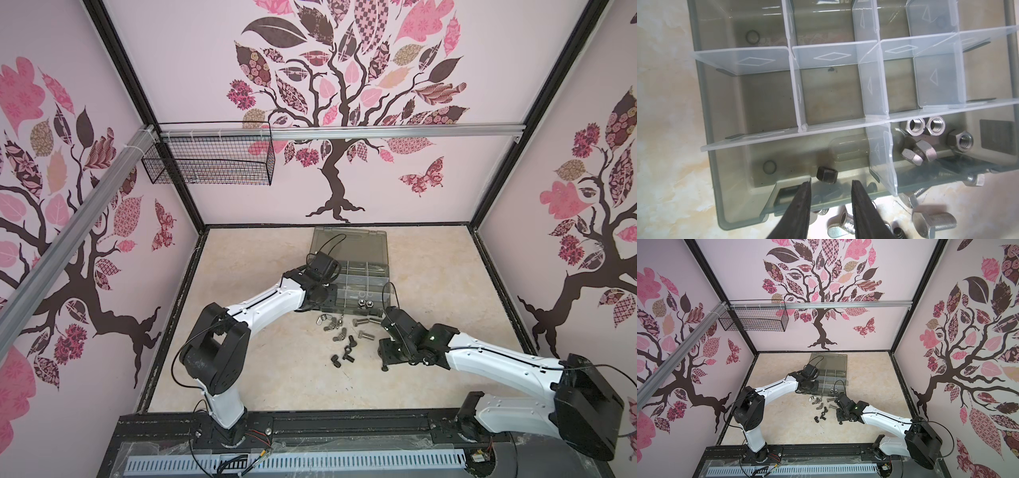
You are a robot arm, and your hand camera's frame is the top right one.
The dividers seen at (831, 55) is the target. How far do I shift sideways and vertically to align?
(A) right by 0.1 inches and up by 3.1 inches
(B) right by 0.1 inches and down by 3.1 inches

A

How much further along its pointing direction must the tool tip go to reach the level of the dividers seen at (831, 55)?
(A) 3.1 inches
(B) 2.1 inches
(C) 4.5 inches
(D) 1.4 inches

A

